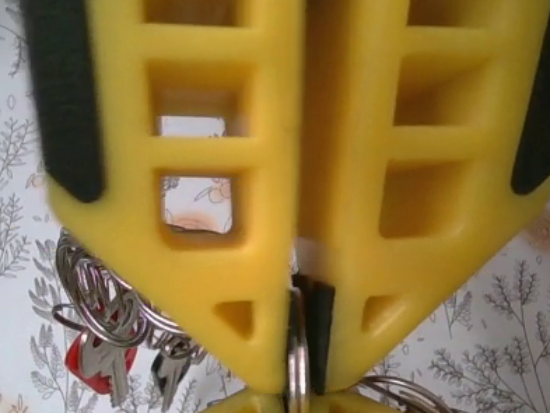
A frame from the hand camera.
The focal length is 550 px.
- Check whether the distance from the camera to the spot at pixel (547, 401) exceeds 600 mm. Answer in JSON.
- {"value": false}
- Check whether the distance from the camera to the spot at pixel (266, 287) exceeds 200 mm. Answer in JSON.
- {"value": false}
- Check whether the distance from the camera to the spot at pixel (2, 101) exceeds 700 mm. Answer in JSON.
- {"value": false}
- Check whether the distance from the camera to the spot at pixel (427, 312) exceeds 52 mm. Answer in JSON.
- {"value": true}
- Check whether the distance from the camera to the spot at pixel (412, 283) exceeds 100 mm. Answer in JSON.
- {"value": false}
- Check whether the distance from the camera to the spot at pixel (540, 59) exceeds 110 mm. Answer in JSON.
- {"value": false}
